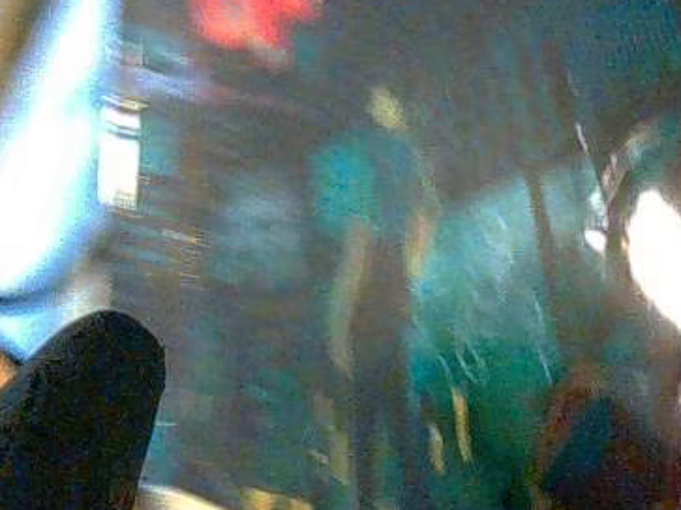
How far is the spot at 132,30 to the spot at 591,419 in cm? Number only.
12.0
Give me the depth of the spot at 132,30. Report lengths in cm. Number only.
15.7
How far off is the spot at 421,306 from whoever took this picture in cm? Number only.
10.2
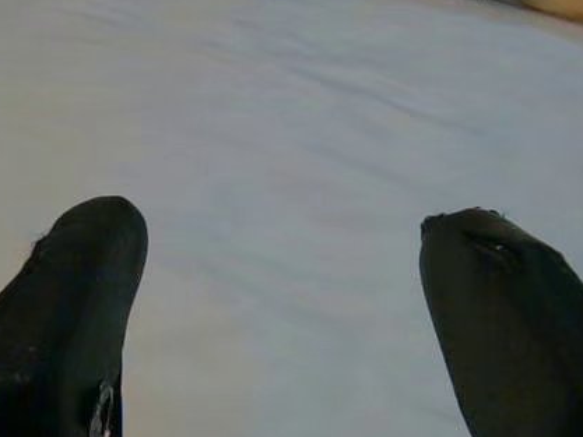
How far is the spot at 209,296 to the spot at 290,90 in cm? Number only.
18.8
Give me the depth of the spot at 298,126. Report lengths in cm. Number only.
39.3
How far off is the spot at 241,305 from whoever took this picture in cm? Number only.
29.7
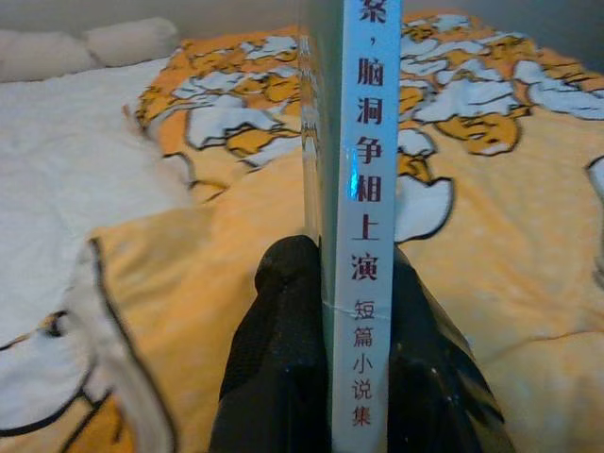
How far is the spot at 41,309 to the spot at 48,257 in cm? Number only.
9.7
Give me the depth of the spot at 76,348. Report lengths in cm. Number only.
32.0
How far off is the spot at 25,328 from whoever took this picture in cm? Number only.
37.8
